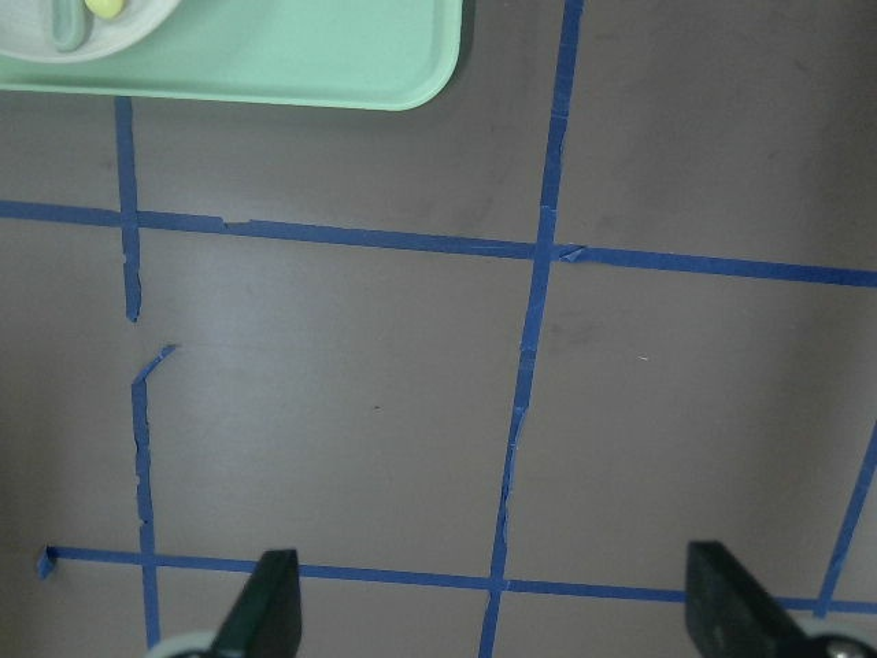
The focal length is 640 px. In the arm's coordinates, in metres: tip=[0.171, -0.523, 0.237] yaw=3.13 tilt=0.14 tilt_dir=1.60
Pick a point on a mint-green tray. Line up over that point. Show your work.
Mint-green tray: pixel (333, 54)
Spot straight below the gripper: (460, 332)
Offset right in the image ≈ -0.066 m
Offset up in the image ≈ 0.160 m
Image right, in the arm's axes = (cos(yaw), sin(yaw)) = (cos(3.13), sin(3.13)) = (-1.000, 0.012)
Image up, in the arm's axes = (-sin(yaw), cos(yaw)) = (-0.012, -1.000)
Move = offset right * image right + offset up * image up = -0.066 * (-1.000, 0.012) + 0.160 * (-0.012, -1.000) = (0.064, -0.161) m
Target = tip + move = (0.171, -0.523) + (0.064, -0.161) = (0.235, -0.684) m
Distance to move = sqrt(0.064^2 + (-0.161)^2) = 0.173 m
Lined up already (within 0.02 m)? 0.173 >= 0.02, so no
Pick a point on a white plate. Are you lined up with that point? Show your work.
White plate: pixel (19, 41)
Spot straight below the gripper: (460, 332)
Offset right in the image ≈ -0.234 m
Offset up in the image ≈ 0.172 m
Image right, in the arm's axes = (cos(yaw), sin(yaw)) = (cos(3.13), sin(3.13)) = (-1.000, 0.012)
Image up, in the arm's axes = (-sin(yaw), cos(yaw)) = (-0.012, -1.000)
Move = offset right * image right + offset up * image up = -0.234 * (-1.000, 0.012) + 0.172 * (-0.012, -1.000) = (0.232, -0.175) m
Target = tip + move = (0.171, -0.523) + (0.232, -0.175) = (0.403, -0.698) m
Distance to move = sqrt(0.232^2 + (-0.175)^2) = 0.291 m
Lined up (within 0.02 m)? 0.291 >= 0.02, so no
